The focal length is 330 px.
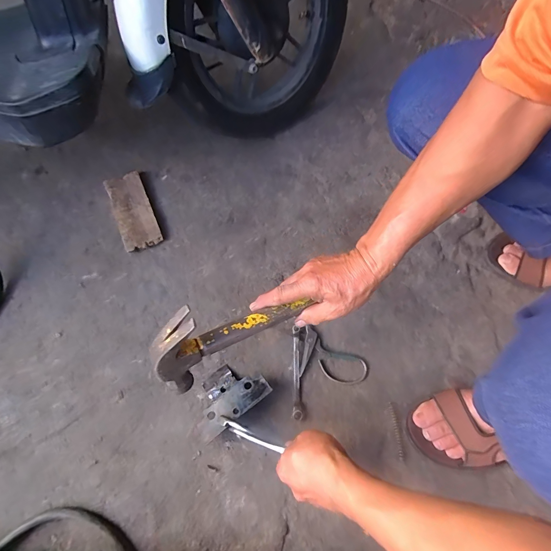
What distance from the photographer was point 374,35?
2.553 feet

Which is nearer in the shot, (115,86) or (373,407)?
(373,407)

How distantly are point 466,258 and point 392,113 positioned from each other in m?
0.302

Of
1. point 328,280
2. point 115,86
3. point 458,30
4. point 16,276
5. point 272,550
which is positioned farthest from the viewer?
point 458,30

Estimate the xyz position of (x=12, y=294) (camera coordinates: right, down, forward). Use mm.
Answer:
(-457, 33, 566)

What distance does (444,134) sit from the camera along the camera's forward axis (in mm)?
311

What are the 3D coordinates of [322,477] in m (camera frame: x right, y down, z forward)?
(0.046, 0.196, 0.317)

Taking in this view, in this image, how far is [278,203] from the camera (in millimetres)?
622

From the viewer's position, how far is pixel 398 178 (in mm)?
634

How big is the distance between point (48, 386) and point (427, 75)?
68.1 cm

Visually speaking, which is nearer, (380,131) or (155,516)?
(155,516)

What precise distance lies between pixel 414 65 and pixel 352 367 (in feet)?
1.367

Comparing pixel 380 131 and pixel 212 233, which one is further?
pixel 380 131

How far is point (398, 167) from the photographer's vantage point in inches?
25.34

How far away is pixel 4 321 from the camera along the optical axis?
54.7 cm

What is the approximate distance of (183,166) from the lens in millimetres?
655

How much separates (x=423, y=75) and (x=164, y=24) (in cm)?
33.9

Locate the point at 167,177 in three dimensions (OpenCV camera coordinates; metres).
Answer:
(-0.217, -0.198, 0.658)

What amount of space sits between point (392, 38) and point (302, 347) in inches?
29.76

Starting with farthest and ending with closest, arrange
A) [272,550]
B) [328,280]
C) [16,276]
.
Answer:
[16,276] → [272,550] → [328,280]

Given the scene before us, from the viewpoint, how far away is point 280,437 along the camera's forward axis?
0.478m

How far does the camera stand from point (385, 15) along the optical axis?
0.817m

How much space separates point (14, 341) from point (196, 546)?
0.424 metres
